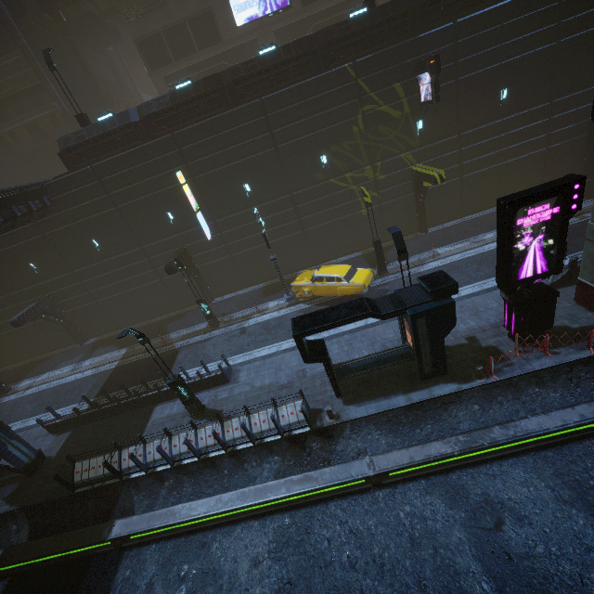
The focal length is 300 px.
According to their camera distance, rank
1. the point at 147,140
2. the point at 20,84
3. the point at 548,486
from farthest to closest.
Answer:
the point at 20,84
the point at 147,140
the point at 548,486

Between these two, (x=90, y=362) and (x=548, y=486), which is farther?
(x=90, y=362)

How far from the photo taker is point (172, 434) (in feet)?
41.9

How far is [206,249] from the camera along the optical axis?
22906 millimetres

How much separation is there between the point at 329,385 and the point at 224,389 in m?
5.63

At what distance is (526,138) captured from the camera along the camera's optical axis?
20578mm

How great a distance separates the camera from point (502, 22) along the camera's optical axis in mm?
17422

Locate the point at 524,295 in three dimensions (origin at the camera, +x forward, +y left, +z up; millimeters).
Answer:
(10773, -8265, 51)

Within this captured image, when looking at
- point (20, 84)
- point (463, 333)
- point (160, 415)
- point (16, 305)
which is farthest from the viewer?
point (20, 84)

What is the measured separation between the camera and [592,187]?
20.4 meters

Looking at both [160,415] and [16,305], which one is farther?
[16,305]

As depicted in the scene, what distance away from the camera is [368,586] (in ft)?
27.0

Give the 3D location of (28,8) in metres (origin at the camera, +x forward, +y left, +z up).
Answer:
(26.66, 24.12, 25.86)

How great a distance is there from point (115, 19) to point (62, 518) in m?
42.0

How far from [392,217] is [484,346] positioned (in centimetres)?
1322

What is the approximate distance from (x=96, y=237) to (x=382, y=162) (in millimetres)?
21446

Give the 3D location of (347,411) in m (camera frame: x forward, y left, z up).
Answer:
(11.80, -2.01, -4.56)

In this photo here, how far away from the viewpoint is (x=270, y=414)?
1126cm

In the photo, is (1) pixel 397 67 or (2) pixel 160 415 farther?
(1) pixel 397 67

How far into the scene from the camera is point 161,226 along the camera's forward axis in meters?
22.0

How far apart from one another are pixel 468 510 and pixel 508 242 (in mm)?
8398

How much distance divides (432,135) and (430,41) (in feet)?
16.5

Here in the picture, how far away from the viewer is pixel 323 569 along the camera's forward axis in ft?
29.0
